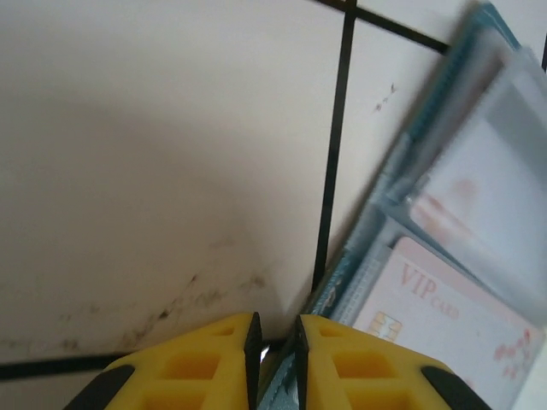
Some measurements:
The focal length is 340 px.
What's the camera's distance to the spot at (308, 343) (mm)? Approximately 73 mm.
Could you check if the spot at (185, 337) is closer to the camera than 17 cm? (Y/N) Y.
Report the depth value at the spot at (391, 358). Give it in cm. Approximately 6.7 cm.
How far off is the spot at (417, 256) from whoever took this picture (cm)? Approximately 10.3 cm.
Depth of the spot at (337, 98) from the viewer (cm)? Approximately 9.9 cm.
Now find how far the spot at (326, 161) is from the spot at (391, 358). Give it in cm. Approximately 5.5 cm.
